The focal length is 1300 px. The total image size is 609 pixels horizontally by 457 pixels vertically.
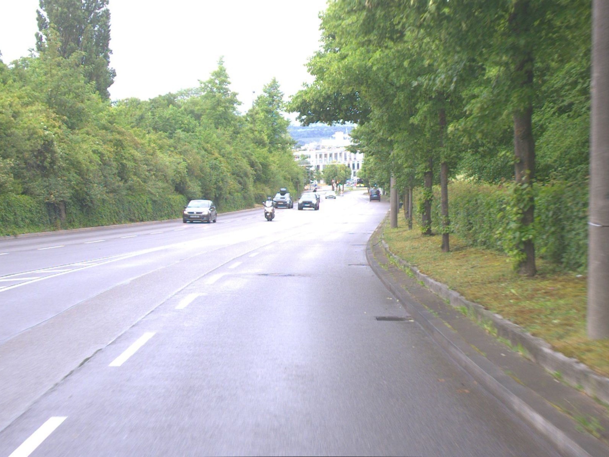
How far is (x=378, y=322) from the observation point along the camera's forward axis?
55.5 feet

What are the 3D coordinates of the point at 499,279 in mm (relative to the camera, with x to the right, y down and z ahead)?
(2746, 713, 18371)

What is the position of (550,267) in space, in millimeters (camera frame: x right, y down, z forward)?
(3590, 557, 19023)

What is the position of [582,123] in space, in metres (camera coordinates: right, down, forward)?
(6.27, -2.34, 29.37)

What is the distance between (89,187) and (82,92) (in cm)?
967

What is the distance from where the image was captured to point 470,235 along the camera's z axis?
30.9 metres

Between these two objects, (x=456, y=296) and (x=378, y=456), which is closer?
(x=378, y=456)

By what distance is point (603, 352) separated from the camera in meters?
10.1

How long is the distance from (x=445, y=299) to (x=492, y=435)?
963cm

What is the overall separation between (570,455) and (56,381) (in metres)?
4.84

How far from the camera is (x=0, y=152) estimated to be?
49.2 m

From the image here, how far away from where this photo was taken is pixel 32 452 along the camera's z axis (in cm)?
798

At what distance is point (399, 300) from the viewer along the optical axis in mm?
20660

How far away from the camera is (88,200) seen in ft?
198

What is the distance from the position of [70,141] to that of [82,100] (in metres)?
8.60

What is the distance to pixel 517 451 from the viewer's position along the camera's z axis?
8078 millimetres

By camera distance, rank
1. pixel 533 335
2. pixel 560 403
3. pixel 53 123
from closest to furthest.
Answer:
pixel 560 403 → pixel 533 335 → pixel 53 123

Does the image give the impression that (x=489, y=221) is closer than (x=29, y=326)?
No

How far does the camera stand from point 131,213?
227 feet

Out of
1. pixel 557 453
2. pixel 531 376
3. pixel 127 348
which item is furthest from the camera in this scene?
pixel 127 348

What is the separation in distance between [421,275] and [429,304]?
5.53 metres

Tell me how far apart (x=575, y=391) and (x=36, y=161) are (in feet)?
150

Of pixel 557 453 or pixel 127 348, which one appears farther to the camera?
pixel 127 348
